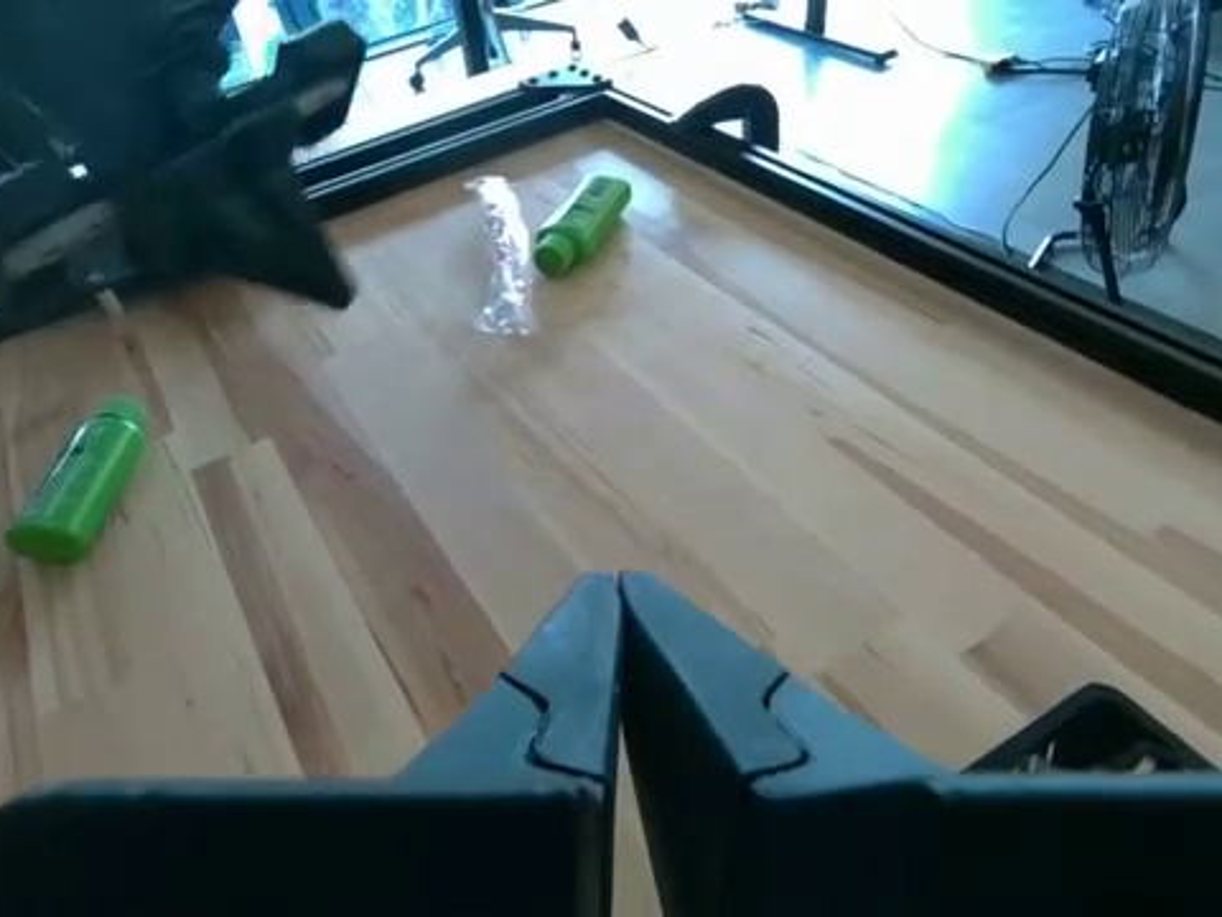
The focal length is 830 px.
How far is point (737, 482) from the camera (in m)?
0.376
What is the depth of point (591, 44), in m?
3.361
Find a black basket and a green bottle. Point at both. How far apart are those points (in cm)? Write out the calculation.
Black basket: at (1095, 734), depth ≈ 22.6 cm
Green bottle: at (54, 533), depth ≈ 37.8 cm
Difference in the image plane ≈ 38.2 cm
Depth difference = 37.8 - 22.6 = 15.2 cm
Distance = sqrt(difference in the image plane^2 + depth difference^2) = sqrt(38.2^2 + 15.2^2) = 41.1 cm
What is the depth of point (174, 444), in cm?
44.8
